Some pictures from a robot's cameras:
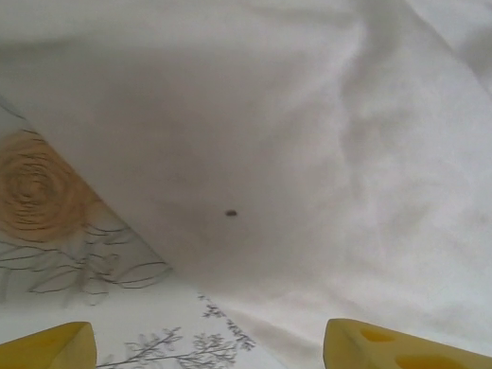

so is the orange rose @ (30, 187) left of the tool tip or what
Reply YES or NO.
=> YES.
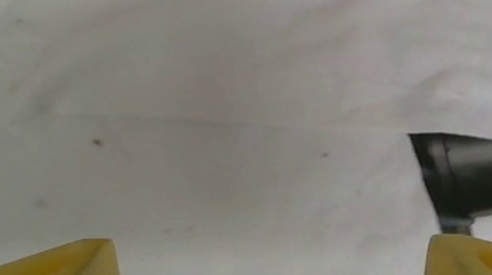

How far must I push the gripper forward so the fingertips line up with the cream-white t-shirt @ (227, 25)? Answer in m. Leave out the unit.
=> 0.138
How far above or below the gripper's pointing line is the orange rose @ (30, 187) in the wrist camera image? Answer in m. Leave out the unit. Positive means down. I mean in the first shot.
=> -0.021
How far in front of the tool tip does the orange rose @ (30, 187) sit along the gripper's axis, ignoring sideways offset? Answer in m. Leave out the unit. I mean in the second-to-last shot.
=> 0.047
